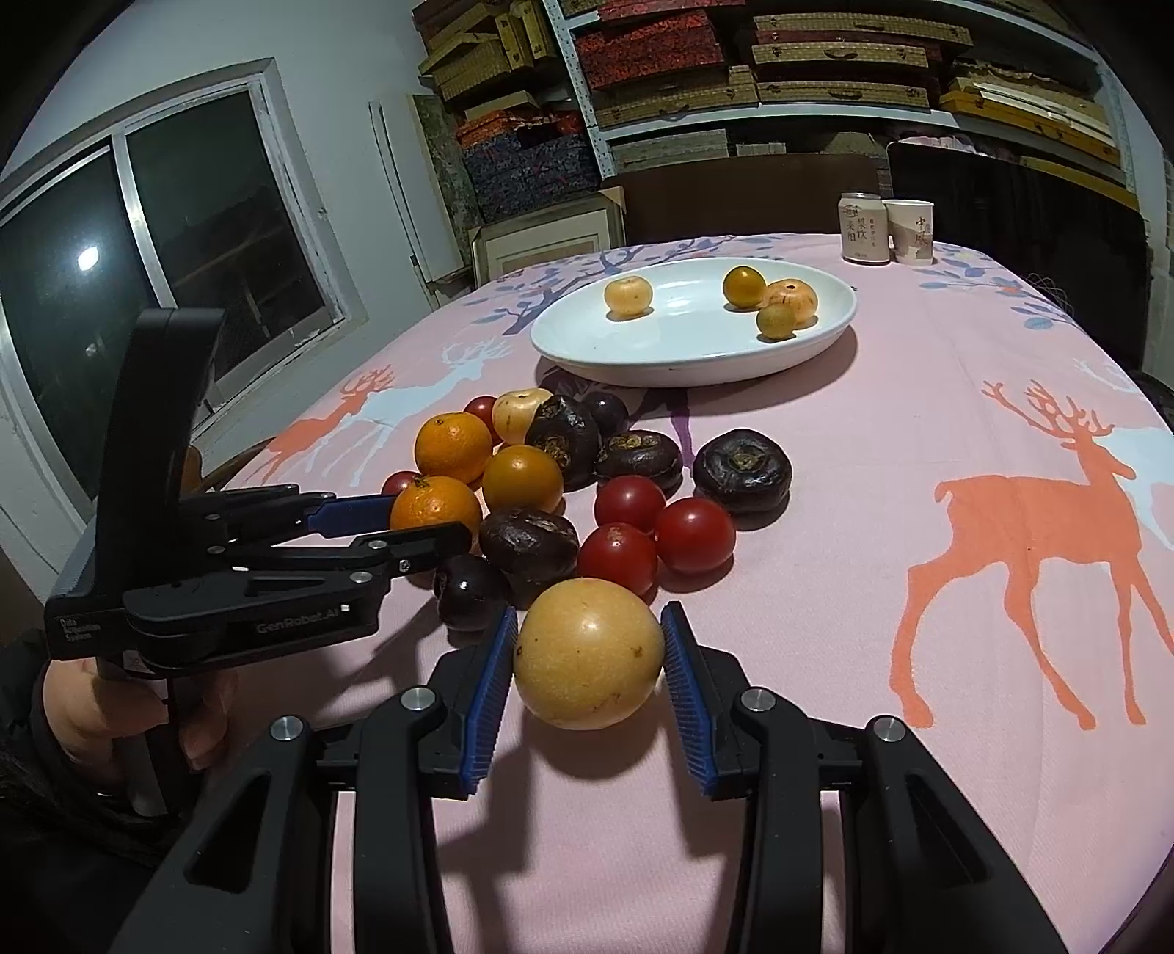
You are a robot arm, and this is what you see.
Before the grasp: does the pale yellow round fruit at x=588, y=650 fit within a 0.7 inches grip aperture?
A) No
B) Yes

A

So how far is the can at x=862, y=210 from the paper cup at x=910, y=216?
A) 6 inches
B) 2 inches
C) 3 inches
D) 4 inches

C

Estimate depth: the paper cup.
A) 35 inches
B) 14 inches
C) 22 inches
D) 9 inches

B

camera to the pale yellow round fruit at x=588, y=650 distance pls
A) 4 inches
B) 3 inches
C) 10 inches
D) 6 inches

A

